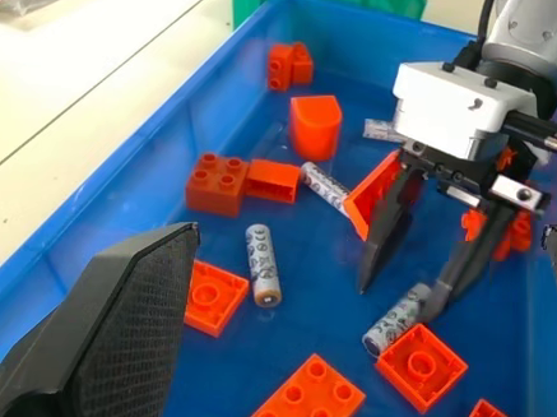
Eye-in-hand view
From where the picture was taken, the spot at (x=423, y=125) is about 0.208 meters away.
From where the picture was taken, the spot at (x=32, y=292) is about 0.200 meters away.
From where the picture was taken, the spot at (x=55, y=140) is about 0.341 meters away.
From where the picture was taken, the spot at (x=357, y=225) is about 0.282 meters away.
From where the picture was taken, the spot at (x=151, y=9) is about 0.492 meters away.
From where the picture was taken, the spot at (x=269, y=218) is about 0.295 meters away.
